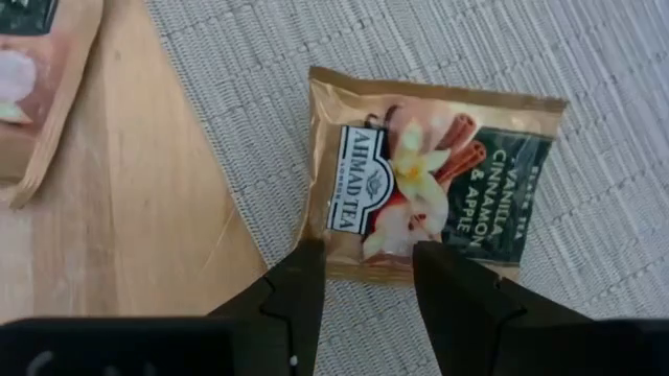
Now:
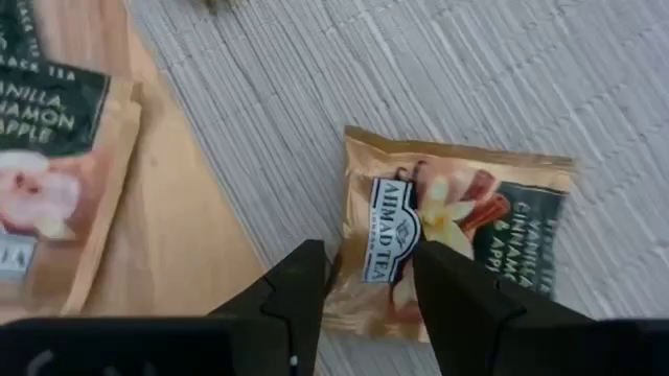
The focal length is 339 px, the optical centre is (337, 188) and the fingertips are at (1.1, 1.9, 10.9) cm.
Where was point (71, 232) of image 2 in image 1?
[26, 116]
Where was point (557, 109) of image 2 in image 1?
[535, 43]
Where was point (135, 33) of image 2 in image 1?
out of view
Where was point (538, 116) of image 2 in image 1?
[516, 48]
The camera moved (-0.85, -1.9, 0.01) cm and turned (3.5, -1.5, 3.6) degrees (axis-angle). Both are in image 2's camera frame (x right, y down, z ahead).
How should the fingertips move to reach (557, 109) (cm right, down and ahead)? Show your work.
Match in image 1: (535, 43)
Lens distortion: small
With the camera's turn undone = (535, 43) rotated by (-3.5, 1.5, -3.6) degrees = (533, 53)
Shift in y = 53 - 109 = -56 px
Pixels from centre = 53 - 188 = -135 px
Depth = (focal length · move down - pixels from centre · move ahead) / shift = (339 · (-1.9) - (-135) · 0.01) / (-56) = (-644.1 - (-1.35)) / (-56) = -642.75 / (-56) = 11.5 cm
Right of the camera = (x - centre x) · depth / focal length = (557 - 337) · 11.5 / 339 = 7.5 cm
Down from the camera = (y - centre y) · depth / focal length = (109 - 188) · 11.5 / 339 = -2.7 cm
From the fingertips = (right, down, depth) - fingertips = (7.5, -2.7, 11.5) - (1.1, 1.9, 10.9) = (6.4, -4.6, 0.6) cm
Between the fingers? no
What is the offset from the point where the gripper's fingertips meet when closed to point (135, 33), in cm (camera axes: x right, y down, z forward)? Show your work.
Match in image 1: out of view, so can't triangulate
Depth ≈ 10.8 cm
Right of the camera ≈ -6.6 cm
Down from the camera ≈ -5.0 cm
From the fingertips = (right, down, depth) - fingertips = (-6.6, -5.0, 10.8) - (1.1, 1.9, 10.9) = (-7.7, -6.9, -0.1) cm
Between the fingers? no
